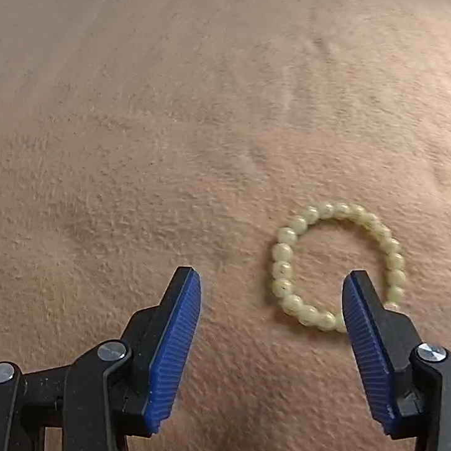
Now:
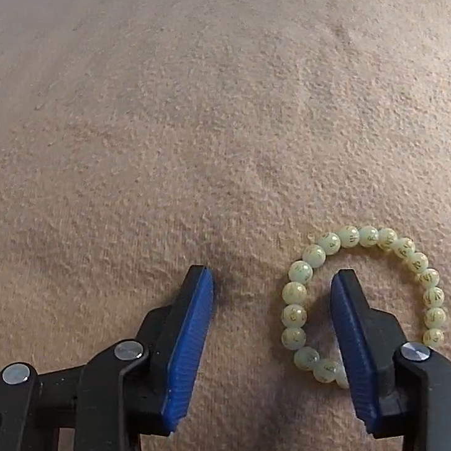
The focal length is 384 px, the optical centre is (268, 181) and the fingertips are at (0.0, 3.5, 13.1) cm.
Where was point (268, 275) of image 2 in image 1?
[261, 238]
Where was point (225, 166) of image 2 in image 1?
[224, 152]
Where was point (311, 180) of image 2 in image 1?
[294, 166]
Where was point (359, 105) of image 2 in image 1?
[335, 106]
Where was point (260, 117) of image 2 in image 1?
[252, 114]
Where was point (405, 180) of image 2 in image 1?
[372, 168]
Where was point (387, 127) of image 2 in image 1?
[358, 125]
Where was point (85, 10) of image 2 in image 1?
[94, 17]
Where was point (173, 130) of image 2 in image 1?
[180, 123]
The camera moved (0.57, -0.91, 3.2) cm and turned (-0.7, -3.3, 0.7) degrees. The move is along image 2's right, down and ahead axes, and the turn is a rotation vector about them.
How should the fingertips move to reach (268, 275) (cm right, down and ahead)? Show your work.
Match in image 1: (261, 238)
Lens distortion: small
Without the rotation = (261, 238) rotated by (0.7, 3.3, -0.7) degrees = (284, 233)
Shift in y = 233 − 275 = -42 px
Pixels from centre = 233 − 181 = 52 px
Depth = (focal length × move down − pixels from centre × move ahead) / shift = (384 × (-0.91) − 52 × 3.2) / (-42) = (-349.44 − 166.4) / (-42) = -515.84 / (-42) = 12.3 cm
Right of the camera = (x − centre x) × depth / focal length = (268 − 268) × 12.3 / 384 = 0.0 cm
Down from the camera = (y − centre y) × depth / focal length = (275 − 181) × 12.3 / 384 = 3.0 cm
Offset = (right, down, depth) − fingertips = (0.0, 3.0, 12.3) − (0.0, 3.5, 13.1) = (0.0, -0.5, -0.8) cm
Would closing now pinch that exact spot? yes
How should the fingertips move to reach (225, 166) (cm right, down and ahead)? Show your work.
Match in image 1: (224, 152)
Lens distortion: small
Without the rotation = (224, 152) rotated by (0.7, 3.3, -0.7) degrees = (246, 148)
Shift in x = 246 − 225 = 21 px
Pixels from centre = 246 − 268 = -22 px
Depth = (focal length × move right − pixels from centre × move ahead) / shift = (384 × 0.57 − (-22) × 3.2) / 21 = (218.88 − (-70.4)) / 21 = 289.28 / 21 = 13.8 cm
Right of the camera = (x − centre x) × depth / focal length = (225 − 268) × 13.8 / 384 = -1.5 cm
Down from the camera = (y − centre y) × depth / focal length = (166 − 181) × 13.8 / 384 = -0.5 cm
Offset = (right, down, depth) − fingertips = (-1.5, -0.5, 13.8) − (0.0, 3.5, 13.1) = (-1.5, -4.0, 0.7) cm
Would closing now pinch that exact spot? no
